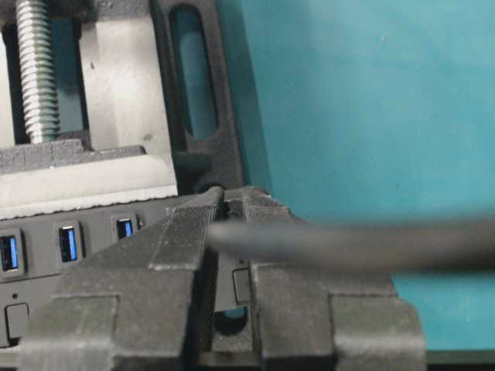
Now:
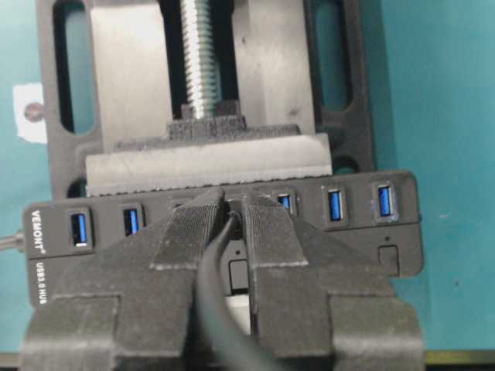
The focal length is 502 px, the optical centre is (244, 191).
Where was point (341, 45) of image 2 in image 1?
[208, 72]
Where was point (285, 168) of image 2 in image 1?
[126, 191]
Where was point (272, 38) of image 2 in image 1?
[123, 62]
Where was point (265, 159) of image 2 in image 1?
[105, 182]
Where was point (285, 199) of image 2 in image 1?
[126, 223]
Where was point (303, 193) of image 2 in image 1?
[147, 216]
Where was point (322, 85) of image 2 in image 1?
[190, 113]
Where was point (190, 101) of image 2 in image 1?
[28, 126]
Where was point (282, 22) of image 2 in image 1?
[133, 47]
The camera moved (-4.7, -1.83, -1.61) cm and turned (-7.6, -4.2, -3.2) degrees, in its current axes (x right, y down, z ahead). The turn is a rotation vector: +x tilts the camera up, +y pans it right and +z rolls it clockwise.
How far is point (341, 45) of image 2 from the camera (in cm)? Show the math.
Match in image 1: (208, 72)
Lens distortion: small
Without the rotation = (208, 72) rotated by (7.6, 4.2, 3.2) degrees = (253, -2)
Shift in x = 253 - 341 = -88 px
Pixels from centre = 253 - 244 = 9 px
Depth = (focal length × move right - pixels from centre × move ahead) / shift = (502 × (-4.7) - 9 × (-1.61)) / (-88) = (-2359.4 - (-14.49)) / (-88) = -2344.91 / (-88) = 26.6 cm
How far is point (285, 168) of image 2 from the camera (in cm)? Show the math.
Match in image 1: (126, 191)
Lens distortion: small
Without the rotation = (126, 191) rotated by (7.6, 4.2, 3.2) degrees = (165, 119)
Shift in x = 165 - 285 = -120 px
Pixels from centre = 165 - 244 = -79 px
Depth = (focal length × move right - pixels from centre × move ahead) / shift = (502 × (-4.7) - (-79) × (-1.61)) / (-120) = (-2359.4 - 127.19) / (-120) = -2486.59 / (-120) = 20.7 cm
